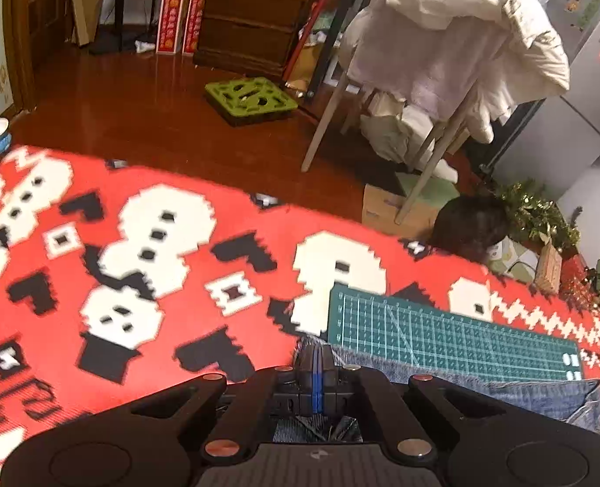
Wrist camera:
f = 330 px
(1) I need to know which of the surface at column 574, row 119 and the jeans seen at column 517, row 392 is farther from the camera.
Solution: Farther: the surface at column 574, row 119
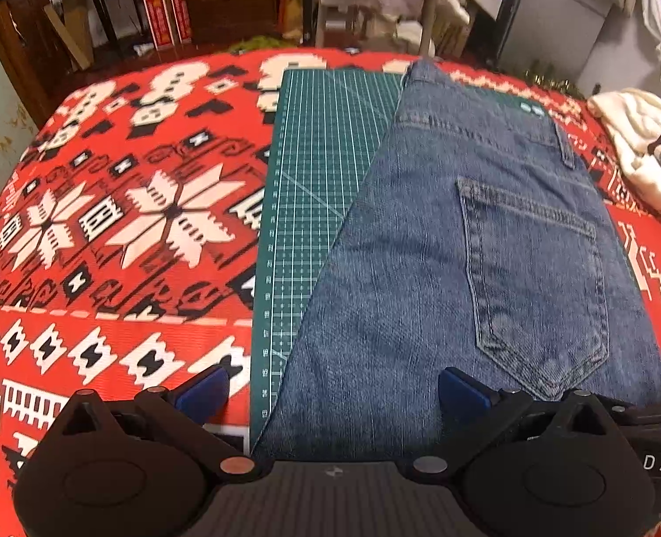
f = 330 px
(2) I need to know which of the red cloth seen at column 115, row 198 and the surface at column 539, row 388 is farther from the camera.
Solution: Farther: the red cloth seen at column 115, row 198
